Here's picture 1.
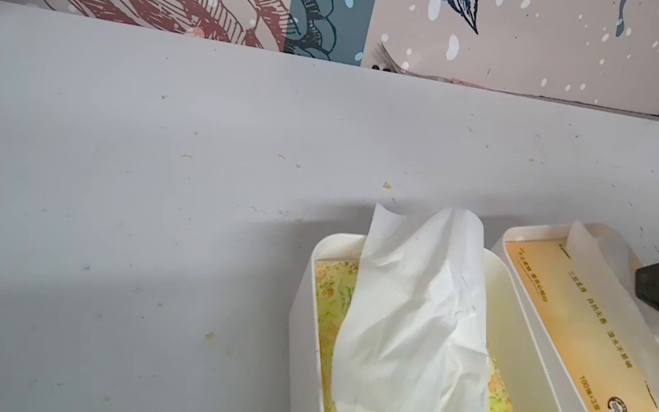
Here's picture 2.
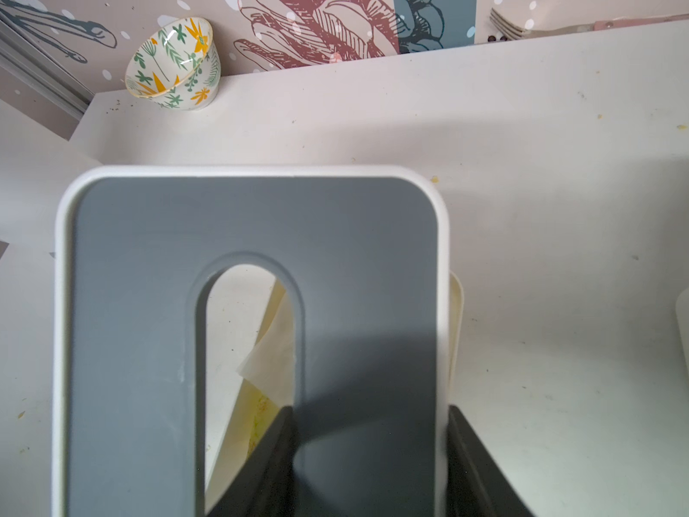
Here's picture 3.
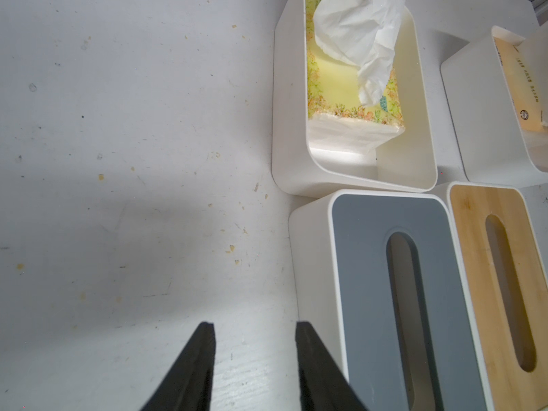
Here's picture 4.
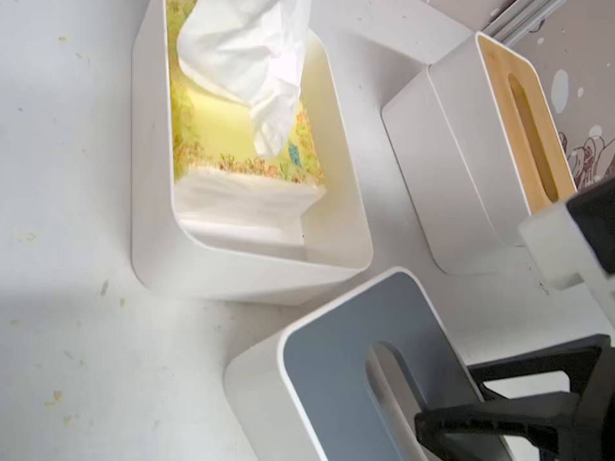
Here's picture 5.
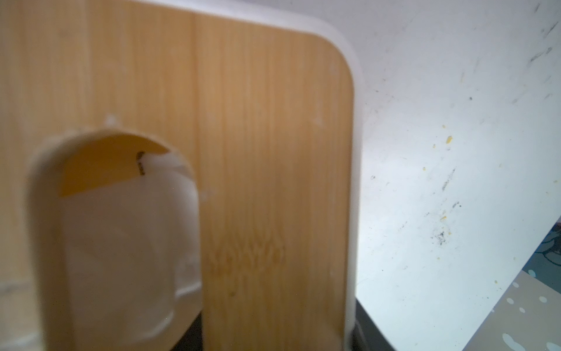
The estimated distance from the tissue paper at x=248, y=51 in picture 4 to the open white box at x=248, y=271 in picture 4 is 12 centimetres.
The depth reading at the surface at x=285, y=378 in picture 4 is 18 centimetres.
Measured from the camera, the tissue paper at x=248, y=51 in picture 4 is 25 centimetres away.
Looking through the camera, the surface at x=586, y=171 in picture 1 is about 47 centimetres away.
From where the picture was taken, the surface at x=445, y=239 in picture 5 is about 22 centimetres away.
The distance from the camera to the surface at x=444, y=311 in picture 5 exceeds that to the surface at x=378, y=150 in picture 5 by 11 centimetres.
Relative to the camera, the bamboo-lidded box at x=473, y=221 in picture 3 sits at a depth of 21 centimetres.
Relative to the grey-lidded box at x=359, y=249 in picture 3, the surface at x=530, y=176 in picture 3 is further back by 12 centimetres.
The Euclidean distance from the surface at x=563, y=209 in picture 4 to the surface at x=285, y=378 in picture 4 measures 13 centimetres.
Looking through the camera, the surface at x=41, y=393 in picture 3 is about 12 centimetres away.
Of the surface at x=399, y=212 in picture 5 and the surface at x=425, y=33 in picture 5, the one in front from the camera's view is the surface at x=425, y=33 in picture 5.
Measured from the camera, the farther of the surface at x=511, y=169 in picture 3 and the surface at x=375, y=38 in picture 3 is the surface at x=511, y=169 in picture 3.
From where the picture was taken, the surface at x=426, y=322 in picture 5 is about 27 centimetres away.
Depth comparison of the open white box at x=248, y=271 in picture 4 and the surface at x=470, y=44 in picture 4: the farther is the surface at x=470, y=44 in picture 4.
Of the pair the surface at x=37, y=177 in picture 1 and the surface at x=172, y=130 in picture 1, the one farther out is the surface at x=172, y=130 in picture 1.
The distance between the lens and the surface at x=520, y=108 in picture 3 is 28 centimetres.
